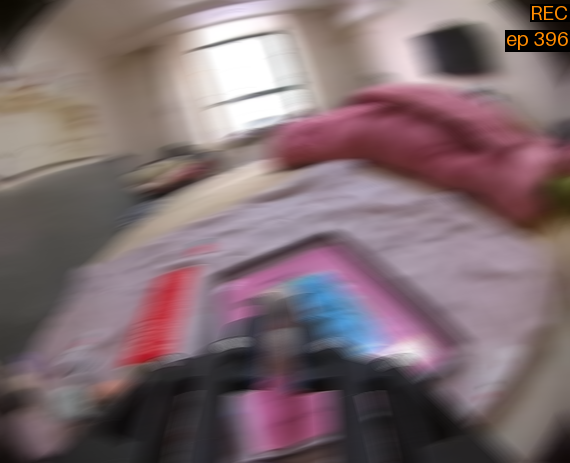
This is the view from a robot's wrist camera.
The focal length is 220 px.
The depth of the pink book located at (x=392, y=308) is 9.6 in.
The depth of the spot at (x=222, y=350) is 2.7 in.
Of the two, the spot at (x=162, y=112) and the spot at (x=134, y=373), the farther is the spot at (x=162, y=112).
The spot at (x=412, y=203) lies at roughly 15.3 in from the camera.
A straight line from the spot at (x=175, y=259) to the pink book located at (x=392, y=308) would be 20.5 in long.
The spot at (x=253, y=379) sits 2.4 in from the camera.
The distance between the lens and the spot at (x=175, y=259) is 21.4 in.
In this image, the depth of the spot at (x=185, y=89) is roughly 82.2 in.
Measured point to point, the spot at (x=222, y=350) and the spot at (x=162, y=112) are 124.5 in apart.
